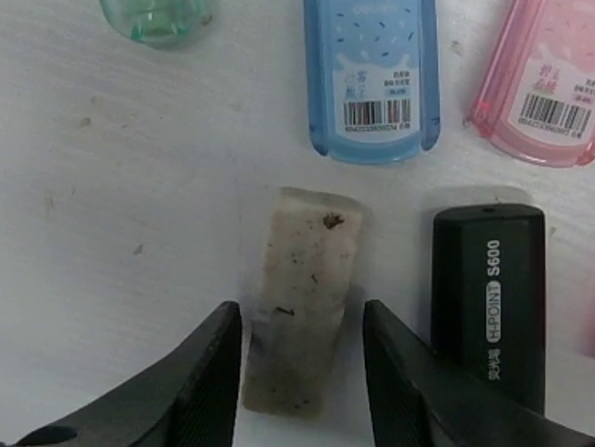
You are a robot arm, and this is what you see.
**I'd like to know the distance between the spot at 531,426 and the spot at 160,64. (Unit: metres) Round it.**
About 0.10 metres

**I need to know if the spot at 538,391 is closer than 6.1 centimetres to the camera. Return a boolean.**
False

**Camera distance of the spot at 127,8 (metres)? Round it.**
About 0.13 metres

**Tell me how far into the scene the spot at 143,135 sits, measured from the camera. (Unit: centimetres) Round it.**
About 14 centimetres

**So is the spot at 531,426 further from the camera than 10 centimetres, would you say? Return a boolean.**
False

